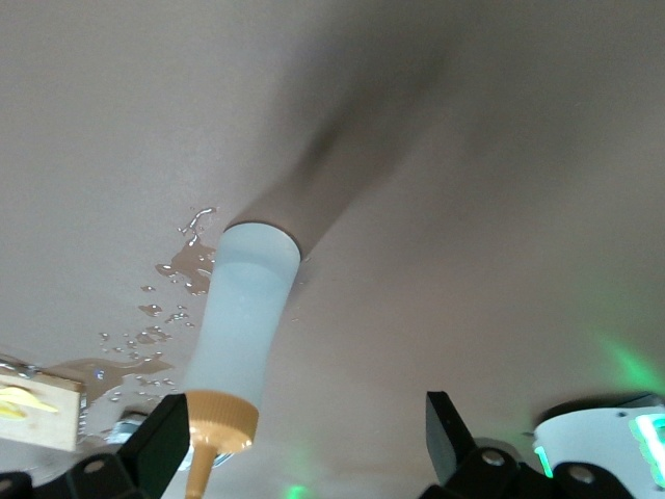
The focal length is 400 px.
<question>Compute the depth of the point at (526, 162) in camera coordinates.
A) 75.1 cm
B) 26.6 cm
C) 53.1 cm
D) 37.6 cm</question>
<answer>B)</answer>
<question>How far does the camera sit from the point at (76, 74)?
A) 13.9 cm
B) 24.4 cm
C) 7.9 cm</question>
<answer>B)</answer>
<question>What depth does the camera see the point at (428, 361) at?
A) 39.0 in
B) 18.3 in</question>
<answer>B)</answer>
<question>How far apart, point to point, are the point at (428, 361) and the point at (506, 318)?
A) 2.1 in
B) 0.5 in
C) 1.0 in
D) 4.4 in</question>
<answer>D)</answer>
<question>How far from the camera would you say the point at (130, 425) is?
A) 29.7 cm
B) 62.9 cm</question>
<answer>B)</answer>
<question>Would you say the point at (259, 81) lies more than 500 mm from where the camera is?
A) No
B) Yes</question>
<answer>A)</answer>
